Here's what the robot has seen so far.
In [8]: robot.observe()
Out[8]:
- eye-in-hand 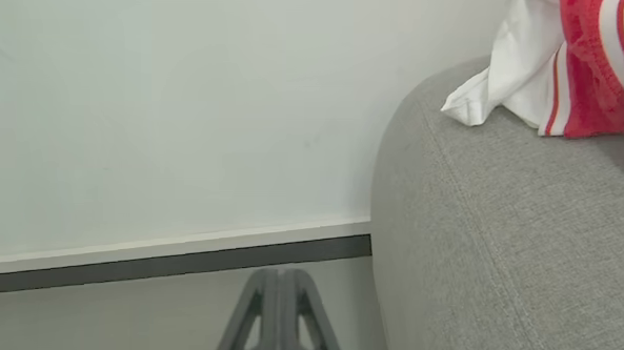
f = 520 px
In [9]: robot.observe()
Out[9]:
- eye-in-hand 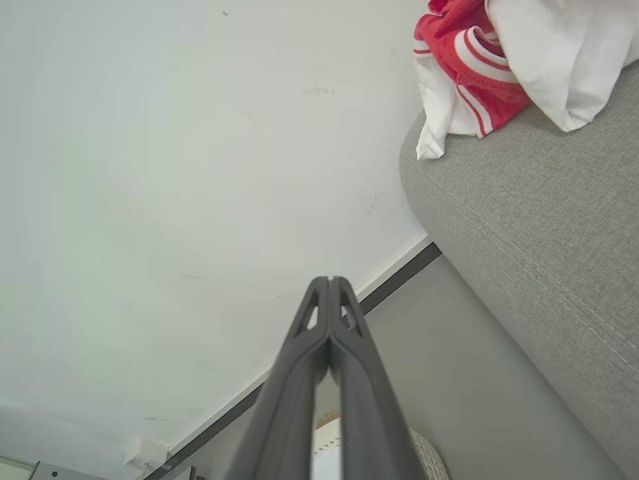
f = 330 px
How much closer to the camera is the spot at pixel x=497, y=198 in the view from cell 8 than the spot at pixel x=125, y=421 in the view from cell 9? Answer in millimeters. 561 mm
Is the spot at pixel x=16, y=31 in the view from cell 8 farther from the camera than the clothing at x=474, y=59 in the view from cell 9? Yep
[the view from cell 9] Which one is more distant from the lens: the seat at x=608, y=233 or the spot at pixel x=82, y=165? The spot at pixel x=82, y=165
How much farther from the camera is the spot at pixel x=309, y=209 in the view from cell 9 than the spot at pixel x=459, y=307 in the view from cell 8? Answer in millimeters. 360 mm
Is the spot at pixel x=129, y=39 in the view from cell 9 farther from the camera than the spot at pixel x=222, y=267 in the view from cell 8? Nope
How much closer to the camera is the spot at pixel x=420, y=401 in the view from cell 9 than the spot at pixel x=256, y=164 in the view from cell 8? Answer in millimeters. 145 mm
